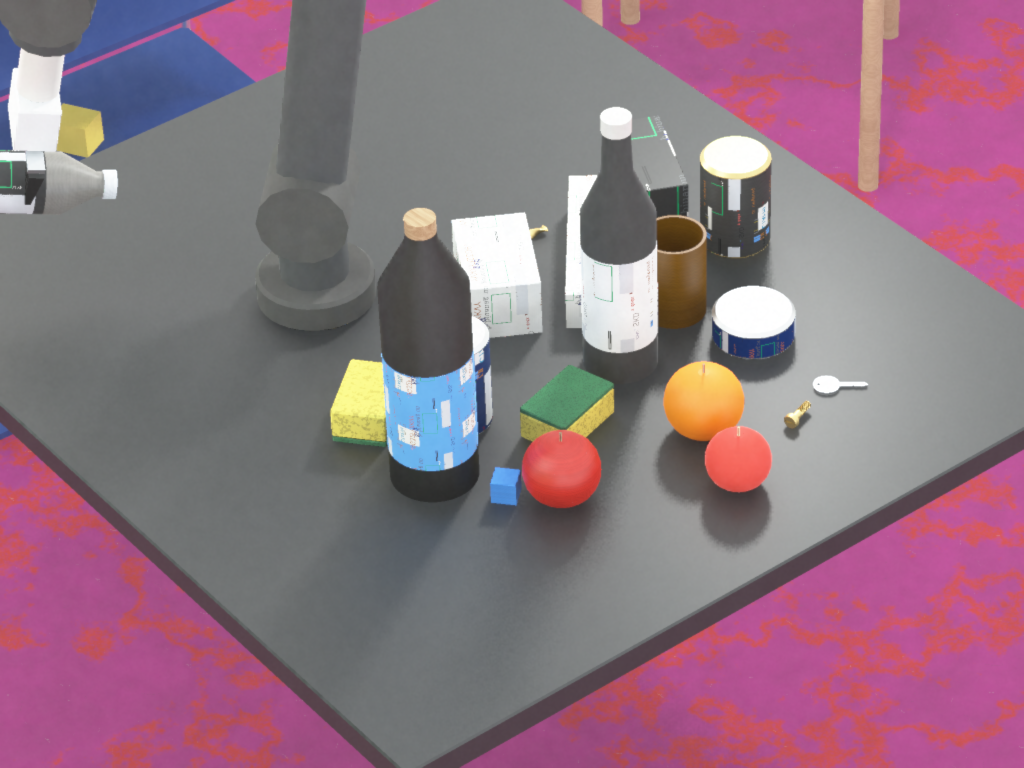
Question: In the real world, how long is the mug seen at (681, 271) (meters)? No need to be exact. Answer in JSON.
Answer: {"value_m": 0.1}

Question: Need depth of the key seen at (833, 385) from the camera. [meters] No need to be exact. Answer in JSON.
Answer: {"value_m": 3.8}

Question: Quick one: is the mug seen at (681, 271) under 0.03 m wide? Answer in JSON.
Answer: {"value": false}

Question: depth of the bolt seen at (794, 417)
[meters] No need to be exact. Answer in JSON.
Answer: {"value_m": 3.8}

